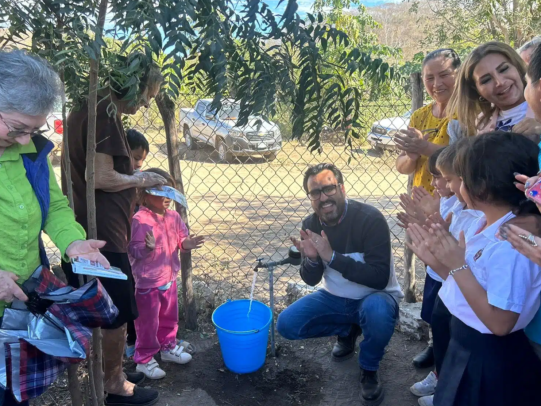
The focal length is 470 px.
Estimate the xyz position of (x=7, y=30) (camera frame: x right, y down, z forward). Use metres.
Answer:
(-1.16, -0.76, 2.06)

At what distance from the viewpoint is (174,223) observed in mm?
3053

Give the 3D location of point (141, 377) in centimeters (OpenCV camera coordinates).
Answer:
(-80, 107, 289)

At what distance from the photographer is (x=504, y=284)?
1.58 metres

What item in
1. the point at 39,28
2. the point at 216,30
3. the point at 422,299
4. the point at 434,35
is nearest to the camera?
the point at 216,30

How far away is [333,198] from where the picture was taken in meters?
2.84

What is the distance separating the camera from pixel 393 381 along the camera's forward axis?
294 centimetres

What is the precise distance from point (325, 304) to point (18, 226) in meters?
1.89

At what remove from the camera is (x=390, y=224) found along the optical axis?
6.28 metres

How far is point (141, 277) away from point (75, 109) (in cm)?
108

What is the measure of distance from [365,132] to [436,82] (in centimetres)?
86

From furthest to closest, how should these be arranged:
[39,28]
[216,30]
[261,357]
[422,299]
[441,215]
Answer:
[422,299] → [261,357] → [441,215] → [39,28] → [216,30]

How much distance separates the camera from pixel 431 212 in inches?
98.1

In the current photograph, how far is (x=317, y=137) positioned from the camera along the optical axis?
80.8 inches

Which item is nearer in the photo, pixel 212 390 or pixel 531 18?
pixel 212 390

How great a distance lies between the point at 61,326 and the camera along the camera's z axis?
5.54 feet

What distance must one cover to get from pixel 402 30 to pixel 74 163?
29979 mm

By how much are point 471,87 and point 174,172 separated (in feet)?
6.27

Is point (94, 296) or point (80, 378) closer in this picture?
point (94, 296)

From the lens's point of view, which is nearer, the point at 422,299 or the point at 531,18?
the point at 422,299

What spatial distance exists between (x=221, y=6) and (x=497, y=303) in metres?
1.34

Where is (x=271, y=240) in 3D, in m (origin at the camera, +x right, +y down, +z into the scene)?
(0.01, 0.45, 5.62)

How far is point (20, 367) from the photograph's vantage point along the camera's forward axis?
1.62 m
